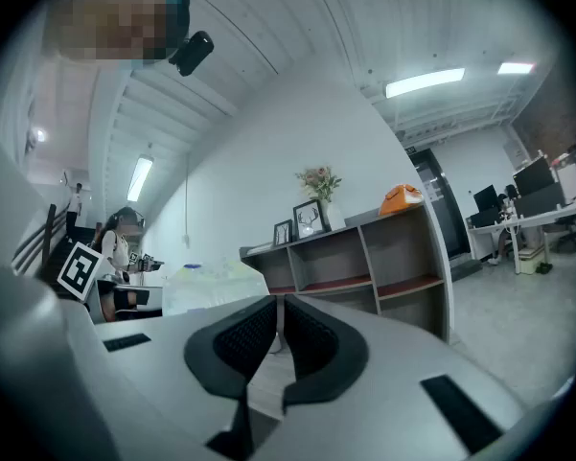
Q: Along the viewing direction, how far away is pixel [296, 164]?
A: About 82.1 cm
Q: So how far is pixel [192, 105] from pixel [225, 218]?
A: About 148.1 cm
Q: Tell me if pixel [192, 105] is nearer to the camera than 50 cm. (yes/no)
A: No
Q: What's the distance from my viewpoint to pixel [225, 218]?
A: About 110.5 cm
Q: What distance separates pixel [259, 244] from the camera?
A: About 90.6 cm
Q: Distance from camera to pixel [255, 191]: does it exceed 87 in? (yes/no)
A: No
